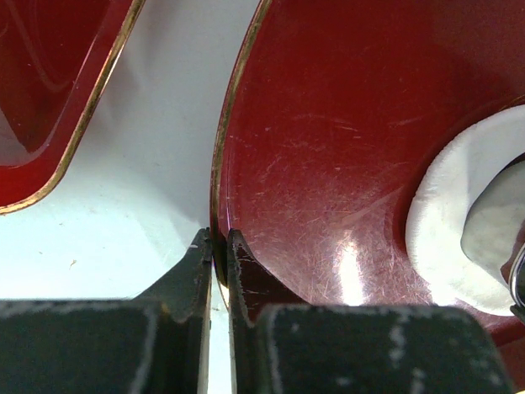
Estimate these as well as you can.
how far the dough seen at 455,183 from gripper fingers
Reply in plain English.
That's about 10.8 cm.
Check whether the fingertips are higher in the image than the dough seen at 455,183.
No.
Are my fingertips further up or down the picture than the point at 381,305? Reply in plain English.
The fingertips are further up in the picture.
